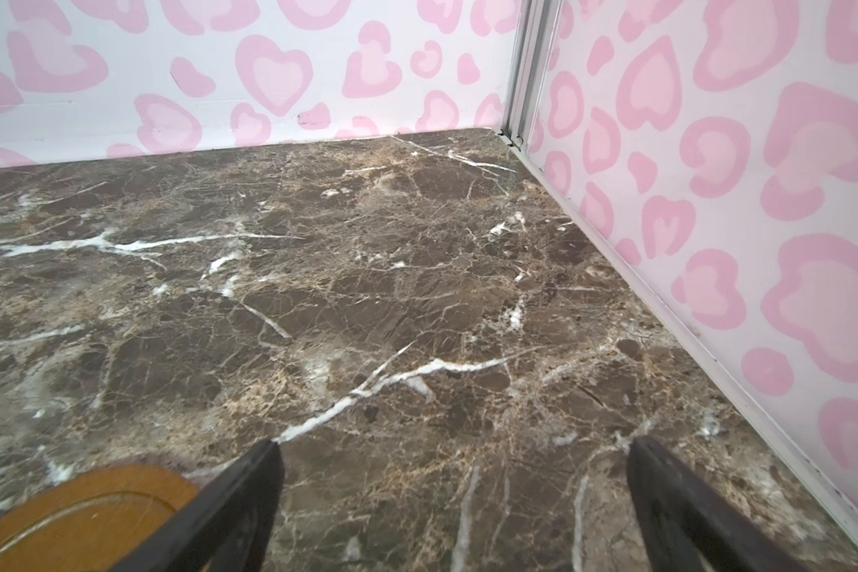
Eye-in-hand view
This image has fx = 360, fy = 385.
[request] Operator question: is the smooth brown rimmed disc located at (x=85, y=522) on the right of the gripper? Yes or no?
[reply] no
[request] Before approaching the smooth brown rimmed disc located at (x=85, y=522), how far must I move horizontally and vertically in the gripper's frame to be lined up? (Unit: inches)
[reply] left by 5.9 in and down by 2.7 in
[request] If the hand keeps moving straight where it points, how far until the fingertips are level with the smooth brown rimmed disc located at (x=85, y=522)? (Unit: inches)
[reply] 1.0 in
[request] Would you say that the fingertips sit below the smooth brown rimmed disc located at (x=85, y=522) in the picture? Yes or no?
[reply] no
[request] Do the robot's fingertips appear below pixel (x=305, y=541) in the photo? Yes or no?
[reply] no
